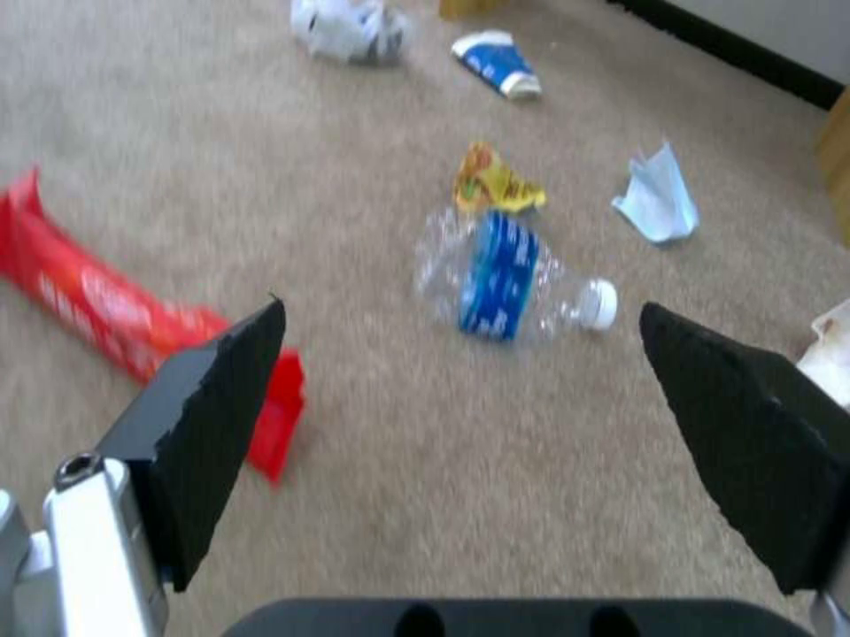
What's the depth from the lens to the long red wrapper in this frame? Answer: Roughly 9.3 inches.
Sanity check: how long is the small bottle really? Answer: Roughly 6.4 inches.
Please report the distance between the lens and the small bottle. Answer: Roughly 12.4 inches.
